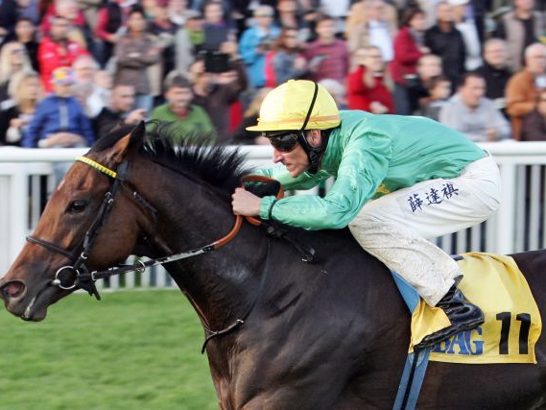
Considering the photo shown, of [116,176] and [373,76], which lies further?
[373,76]

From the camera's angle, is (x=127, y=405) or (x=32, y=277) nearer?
(x=32, y=277)

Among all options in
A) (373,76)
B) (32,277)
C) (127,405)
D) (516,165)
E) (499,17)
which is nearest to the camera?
(32,277)

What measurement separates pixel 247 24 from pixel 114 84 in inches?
104

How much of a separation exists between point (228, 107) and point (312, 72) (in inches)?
75.2

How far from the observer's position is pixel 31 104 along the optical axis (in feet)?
56.4

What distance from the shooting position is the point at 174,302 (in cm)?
1473

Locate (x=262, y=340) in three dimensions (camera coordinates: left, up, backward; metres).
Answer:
(0.04, -0.50, -7.91)

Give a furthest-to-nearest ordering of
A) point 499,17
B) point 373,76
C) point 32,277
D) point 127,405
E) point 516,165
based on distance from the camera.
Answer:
point 499,17
point 373,76
point 516,165
point 127,405
point 32,277

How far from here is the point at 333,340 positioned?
7.97m

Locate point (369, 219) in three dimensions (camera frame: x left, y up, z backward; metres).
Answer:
(-0.37, -0.06, -8.19)

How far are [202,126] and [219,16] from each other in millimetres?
3778

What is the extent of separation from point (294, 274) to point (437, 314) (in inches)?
22.4

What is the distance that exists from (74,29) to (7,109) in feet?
7.14

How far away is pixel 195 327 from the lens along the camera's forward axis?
1346cm

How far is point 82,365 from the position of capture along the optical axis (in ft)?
39.5

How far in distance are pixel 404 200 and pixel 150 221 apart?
106cm

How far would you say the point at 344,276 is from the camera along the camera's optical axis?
821 cm

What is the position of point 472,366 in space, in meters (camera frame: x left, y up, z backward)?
(-0.78, -0.63, -8.30)

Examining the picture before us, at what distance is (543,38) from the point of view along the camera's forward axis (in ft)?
69.3

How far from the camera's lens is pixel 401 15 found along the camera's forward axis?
70.8 feet

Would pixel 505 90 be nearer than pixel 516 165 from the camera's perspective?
No

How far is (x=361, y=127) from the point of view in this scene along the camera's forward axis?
26.5 feet
